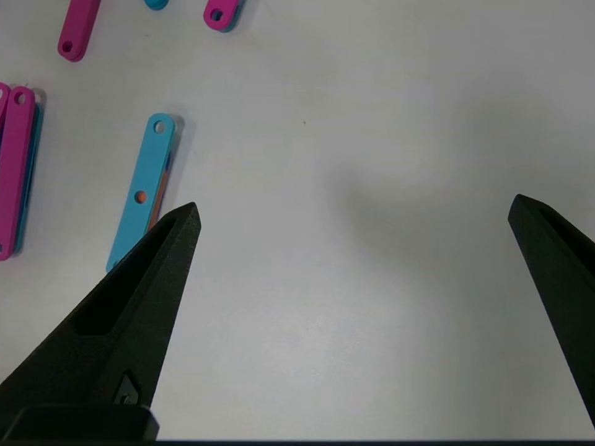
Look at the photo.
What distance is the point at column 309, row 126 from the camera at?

About 27.3 centimeters

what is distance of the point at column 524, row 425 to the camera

About 22.8 centimeters

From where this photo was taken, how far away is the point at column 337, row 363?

About 25.5 centimeters

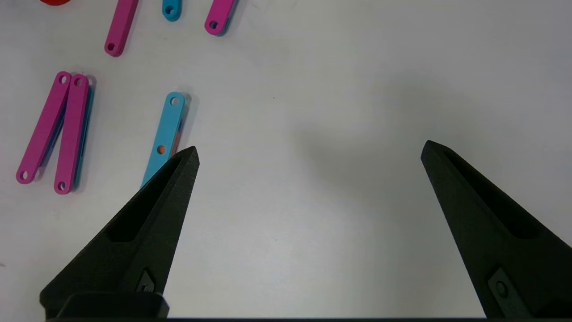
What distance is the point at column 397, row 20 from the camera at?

About 27.5 centimeters

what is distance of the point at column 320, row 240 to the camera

About 26.7 centimeters

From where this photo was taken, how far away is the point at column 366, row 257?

About 25.9 centimeters

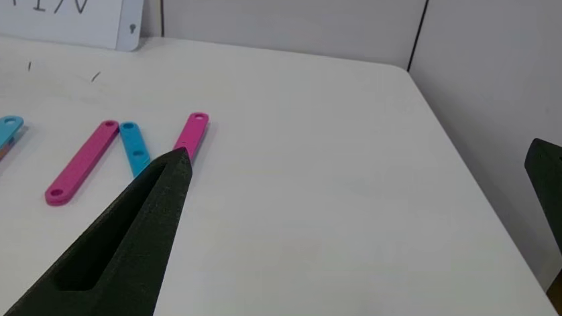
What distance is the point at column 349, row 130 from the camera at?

About 51.0 centimeters

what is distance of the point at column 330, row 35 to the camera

About 69.4 centimeters

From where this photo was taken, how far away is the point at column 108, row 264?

About 9.3 centimeters

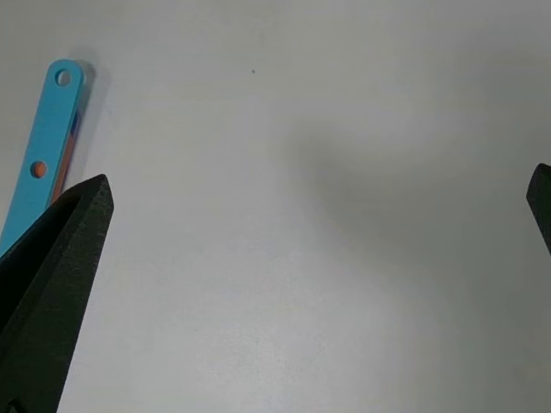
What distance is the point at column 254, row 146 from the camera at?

About 27.7 centimeters

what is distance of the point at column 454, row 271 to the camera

About 25.6 centimeters

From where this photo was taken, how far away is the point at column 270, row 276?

About 27.0 centimeters

